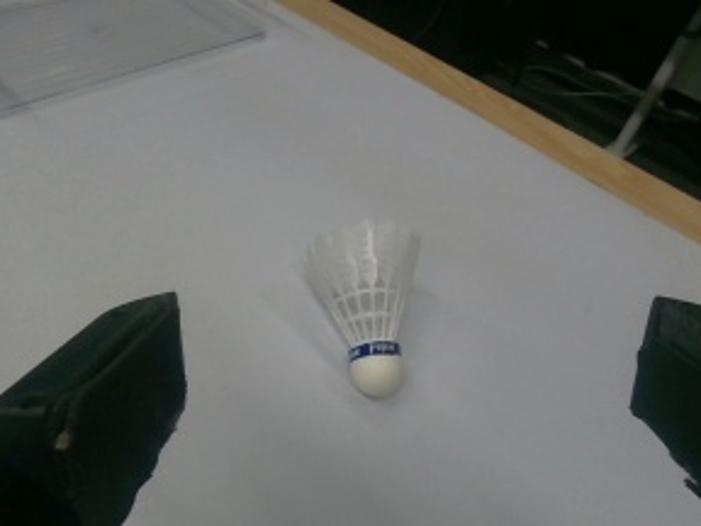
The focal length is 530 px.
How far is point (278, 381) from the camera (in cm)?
26.0
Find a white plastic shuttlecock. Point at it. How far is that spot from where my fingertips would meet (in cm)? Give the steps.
Where the fingertips would meet: at (396, 322), depth ~ 11.2 cm
White plastic shuttlecock: at (361, 261), depth ~ 25.6 cm
Ahead = object depth - fingertip depth = 25.6 - 11.2 = 14.4 cm
Right of the fingertips ~ -0.5 cm
Down from the fingertips ~ -2.1 cm
Total distance = sqrt(ahead**2 + right**2 + down**2) = sqrt(14.4**2 + (-0.5)**2 + (-2.1)**2) = 14.6 cm
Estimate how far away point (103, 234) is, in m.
0.304
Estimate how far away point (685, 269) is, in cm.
36.4
